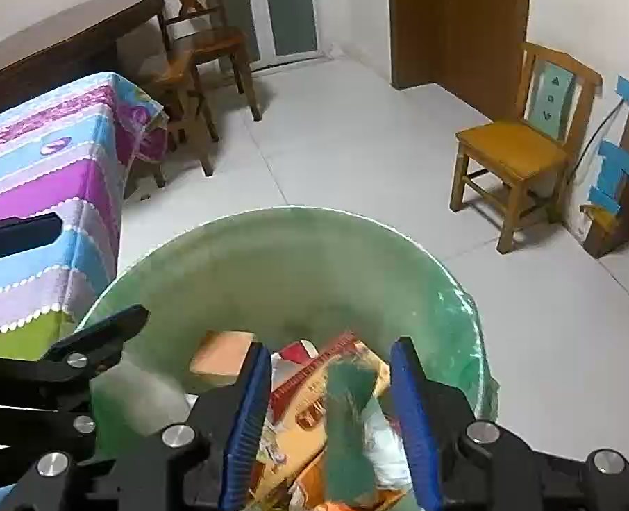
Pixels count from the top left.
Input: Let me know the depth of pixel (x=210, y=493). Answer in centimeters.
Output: The camera is 6.7 cm from pixel (x=210, y=493).
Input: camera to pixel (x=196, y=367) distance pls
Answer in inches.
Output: About 11.8 in.
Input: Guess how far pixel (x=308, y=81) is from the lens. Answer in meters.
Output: It's roughly 2.214 m from the lens.
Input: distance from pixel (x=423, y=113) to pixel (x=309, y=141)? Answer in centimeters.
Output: ~54.9 cm
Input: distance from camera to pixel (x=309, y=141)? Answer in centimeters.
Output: Around 174.1 cm.
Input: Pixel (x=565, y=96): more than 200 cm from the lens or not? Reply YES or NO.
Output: NO
